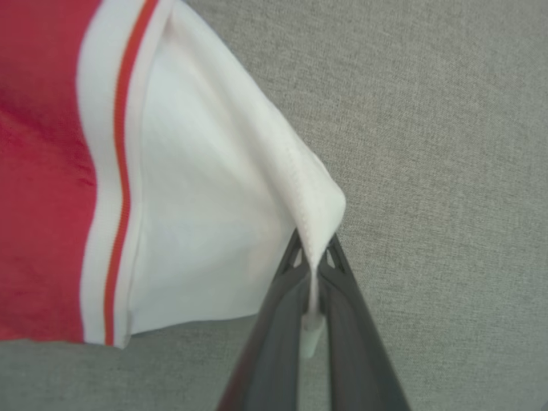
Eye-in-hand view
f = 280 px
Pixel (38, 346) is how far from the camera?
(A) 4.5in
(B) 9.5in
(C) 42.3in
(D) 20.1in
A
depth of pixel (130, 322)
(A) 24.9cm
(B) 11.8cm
B
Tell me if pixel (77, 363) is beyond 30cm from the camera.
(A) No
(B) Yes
A
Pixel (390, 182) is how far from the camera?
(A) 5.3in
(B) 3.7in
A
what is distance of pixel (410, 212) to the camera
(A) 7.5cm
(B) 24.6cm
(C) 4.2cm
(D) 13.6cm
D
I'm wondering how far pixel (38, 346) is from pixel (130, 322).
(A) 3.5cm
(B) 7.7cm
A
